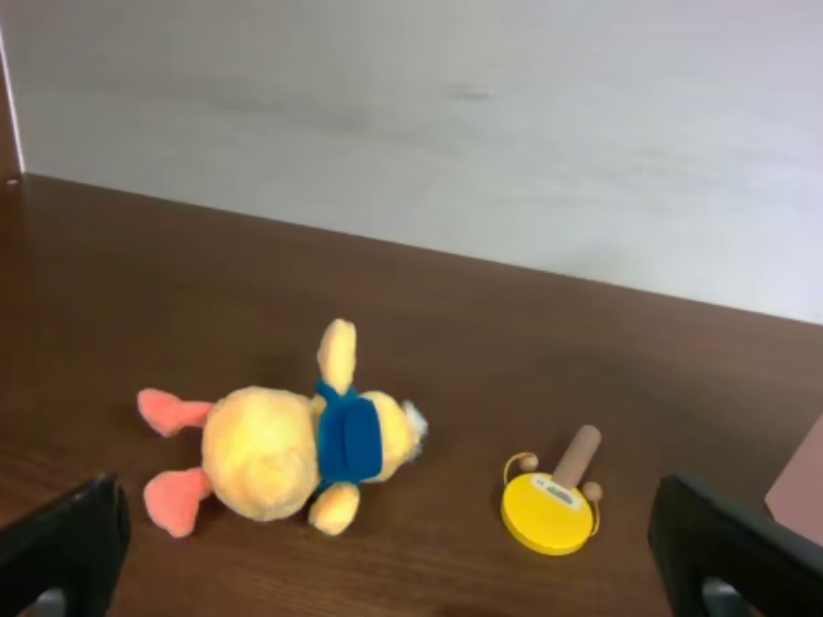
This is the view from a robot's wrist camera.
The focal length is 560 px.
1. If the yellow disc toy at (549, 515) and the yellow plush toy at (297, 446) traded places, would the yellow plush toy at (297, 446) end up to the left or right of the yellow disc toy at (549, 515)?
right
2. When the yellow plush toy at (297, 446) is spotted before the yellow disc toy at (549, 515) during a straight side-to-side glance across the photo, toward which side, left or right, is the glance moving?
right
